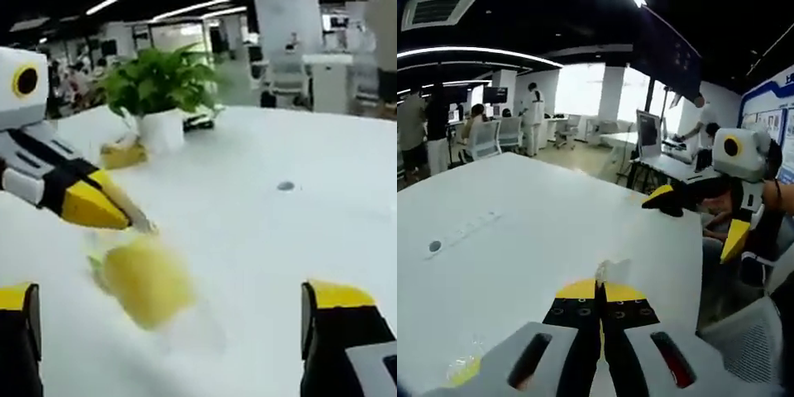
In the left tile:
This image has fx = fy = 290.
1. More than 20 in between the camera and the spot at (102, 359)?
no
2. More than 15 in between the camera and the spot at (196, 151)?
yes
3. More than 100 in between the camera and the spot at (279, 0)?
yes
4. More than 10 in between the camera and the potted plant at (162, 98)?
yes
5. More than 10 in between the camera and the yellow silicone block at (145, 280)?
no
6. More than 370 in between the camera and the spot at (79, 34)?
no
